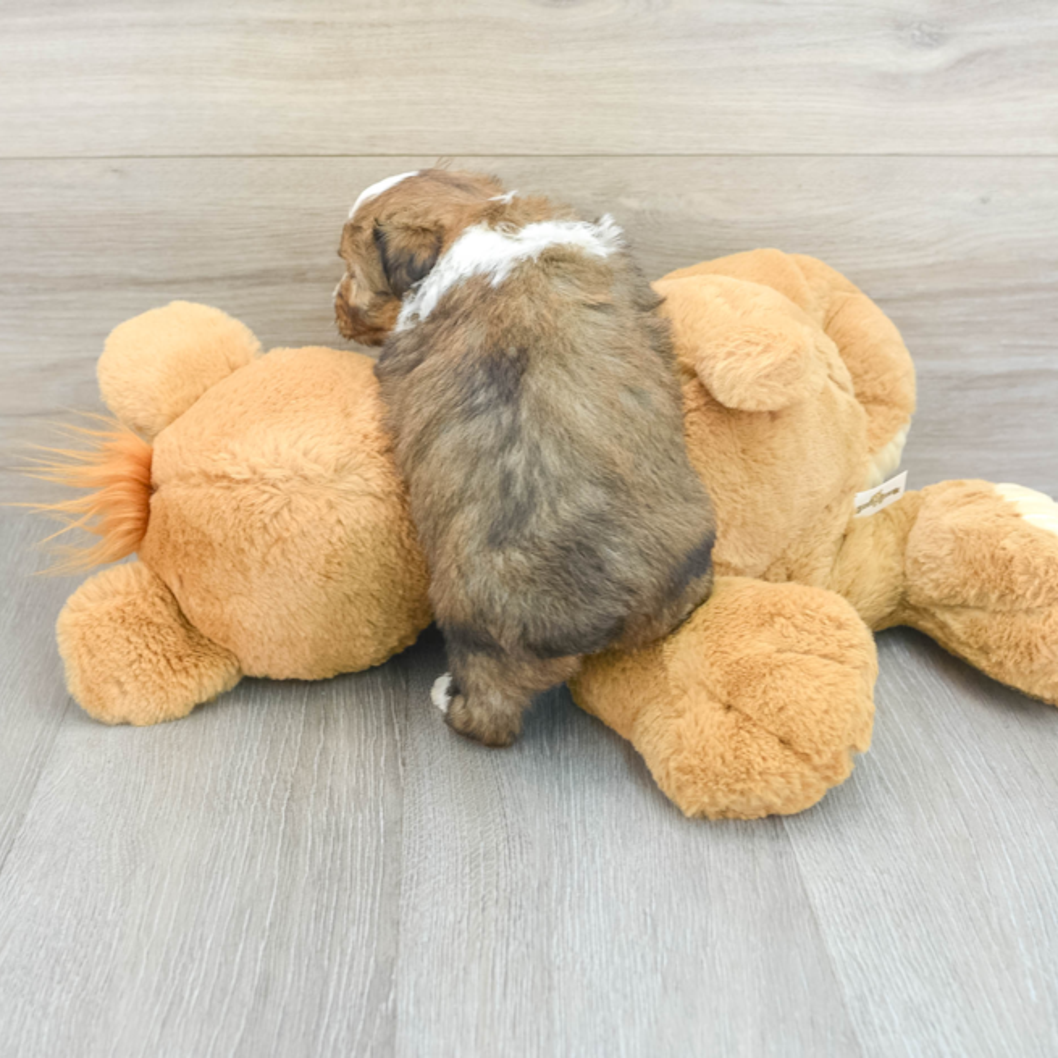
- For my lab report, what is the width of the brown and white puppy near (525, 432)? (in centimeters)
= 13.2
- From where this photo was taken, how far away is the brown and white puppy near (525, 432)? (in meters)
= 0.663
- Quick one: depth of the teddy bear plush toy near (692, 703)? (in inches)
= 27.5
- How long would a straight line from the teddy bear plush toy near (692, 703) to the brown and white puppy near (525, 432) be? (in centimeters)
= 15.1
